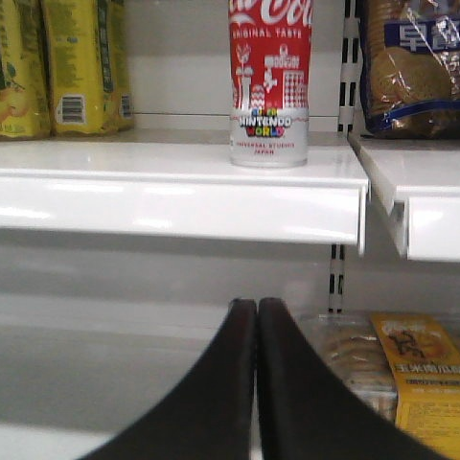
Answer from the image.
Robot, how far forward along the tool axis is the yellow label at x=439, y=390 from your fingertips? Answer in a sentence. Along the tool axis, the yellow label at x=439, y=390 sits beyond the tool tip by 22.9 cm.
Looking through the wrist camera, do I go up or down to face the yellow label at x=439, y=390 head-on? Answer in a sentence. In the camera picture, the vertical way to aim at the yellow label at x=439, y=390 is down.
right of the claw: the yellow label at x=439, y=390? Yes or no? yes
